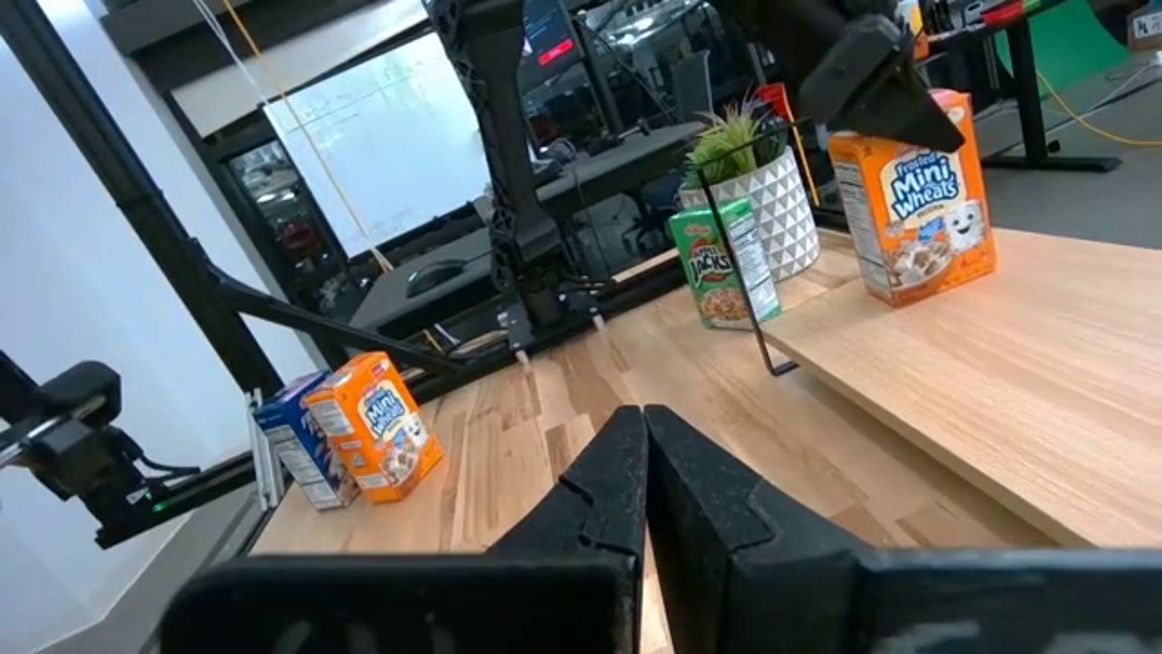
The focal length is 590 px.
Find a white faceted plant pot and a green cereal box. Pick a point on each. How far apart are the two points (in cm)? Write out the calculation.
White faceted plant pot: pixel (772, 184), depth ≈ 62.0 cm
Green cereal box: pixel (712, 275), depth ≈ 58.6 cm
Difference in the image plane ≈ 12.2 cm
Depth difference = 62.0 − 58.6 = 3.4 cm
Total distance = √(difference in the image plane² + depth difference²) = √(12.2² + 3.4²) = 12.7 cm
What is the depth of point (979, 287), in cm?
38.5
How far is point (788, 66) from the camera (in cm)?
37.0
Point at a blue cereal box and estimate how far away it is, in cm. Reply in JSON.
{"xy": [296, 436], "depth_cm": 55.0}
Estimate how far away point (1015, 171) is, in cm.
282.3
